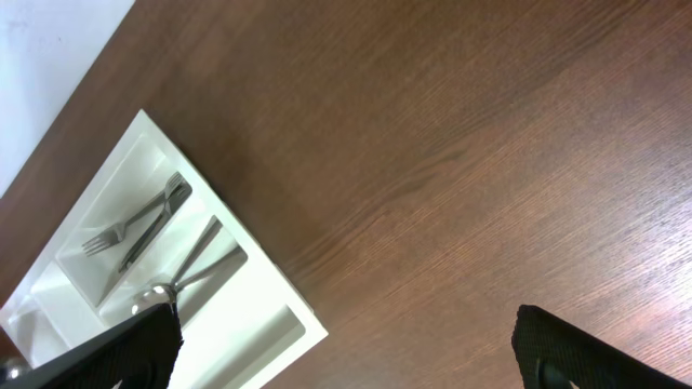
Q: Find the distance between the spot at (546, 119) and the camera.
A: 33.2 cm
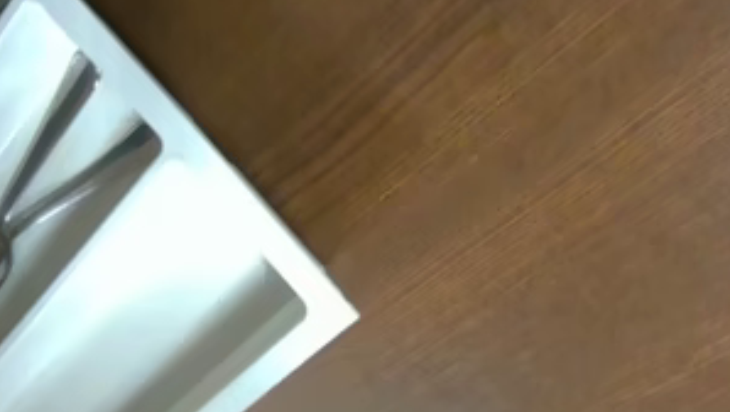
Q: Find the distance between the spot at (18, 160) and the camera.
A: 45.5 cm
